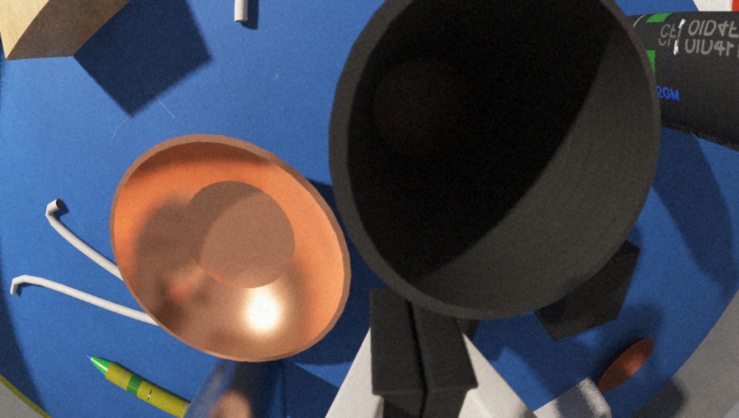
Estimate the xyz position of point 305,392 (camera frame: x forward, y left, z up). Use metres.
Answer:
(0.217, 0.049, -0.140)

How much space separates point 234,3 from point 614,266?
0.225m

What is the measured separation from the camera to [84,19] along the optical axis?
0.311 ft

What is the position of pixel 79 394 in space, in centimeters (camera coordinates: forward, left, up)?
(23.0, 35.0, -22.5)

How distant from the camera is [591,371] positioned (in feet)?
0.807

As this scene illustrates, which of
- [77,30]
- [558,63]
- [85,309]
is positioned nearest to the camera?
[558,63]

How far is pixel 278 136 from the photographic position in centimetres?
14.6

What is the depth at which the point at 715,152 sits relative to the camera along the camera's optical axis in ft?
0.537

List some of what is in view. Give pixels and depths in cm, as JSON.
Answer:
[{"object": "bowl", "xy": [229, 248], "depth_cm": 16.2}, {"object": "cup", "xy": [492, 148], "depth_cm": 12.4}, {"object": "marker", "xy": [141, 387], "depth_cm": 19.8}]

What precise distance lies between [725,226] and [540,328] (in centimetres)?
27.1

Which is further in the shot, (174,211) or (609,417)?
(609,417)

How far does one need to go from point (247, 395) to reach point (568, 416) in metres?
0.295

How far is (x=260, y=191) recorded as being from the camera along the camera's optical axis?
0.151 metres

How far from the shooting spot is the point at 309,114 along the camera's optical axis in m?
0.143

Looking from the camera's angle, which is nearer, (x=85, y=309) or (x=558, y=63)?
(x=558, y=63)

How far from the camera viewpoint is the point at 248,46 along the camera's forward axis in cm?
12.8

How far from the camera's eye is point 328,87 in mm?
139

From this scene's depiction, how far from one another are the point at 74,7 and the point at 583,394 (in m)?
0.472
